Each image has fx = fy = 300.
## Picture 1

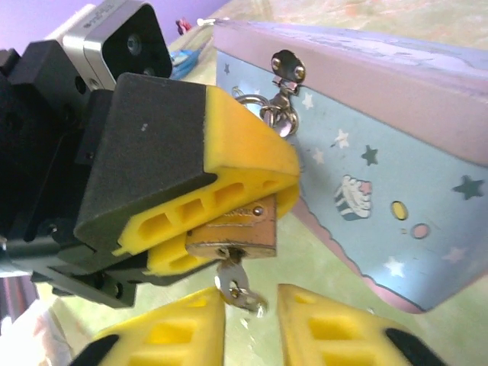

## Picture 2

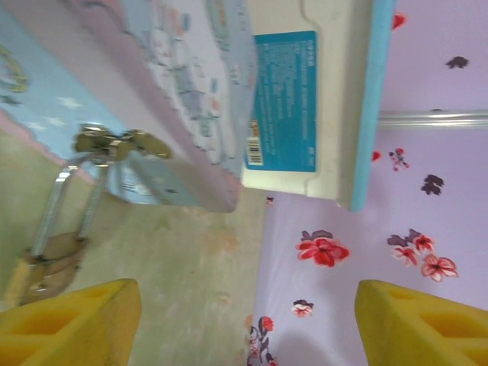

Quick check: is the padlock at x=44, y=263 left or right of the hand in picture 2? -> left
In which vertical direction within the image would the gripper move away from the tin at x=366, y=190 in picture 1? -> down
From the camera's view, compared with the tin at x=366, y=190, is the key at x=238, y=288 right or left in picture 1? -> left
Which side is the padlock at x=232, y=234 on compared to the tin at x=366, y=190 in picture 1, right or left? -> left
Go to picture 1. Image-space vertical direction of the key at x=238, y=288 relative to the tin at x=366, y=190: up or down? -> down
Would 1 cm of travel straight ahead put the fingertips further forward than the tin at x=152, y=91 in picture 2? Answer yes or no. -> no
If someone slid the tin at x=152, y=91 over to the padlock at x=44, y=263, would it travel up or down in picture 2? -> down
